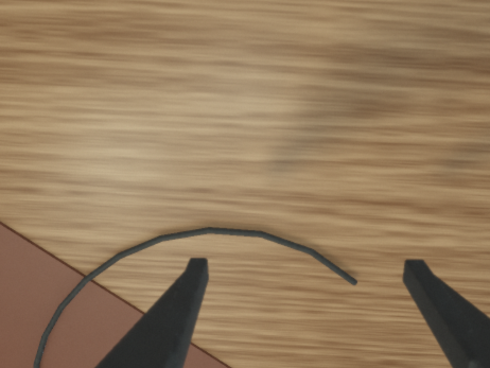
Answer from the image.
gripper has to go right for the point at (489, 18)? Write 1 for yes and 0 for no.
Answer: 1
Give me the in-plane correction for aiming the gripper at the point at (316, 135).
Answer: 8 mm right and 35 mm up, then it's aligned.
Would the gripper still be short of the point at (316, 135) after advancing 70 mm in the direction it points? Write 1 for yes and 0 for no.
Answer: 0
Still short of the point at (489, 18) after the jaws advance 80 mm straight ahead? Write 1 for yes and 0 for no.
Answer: 0
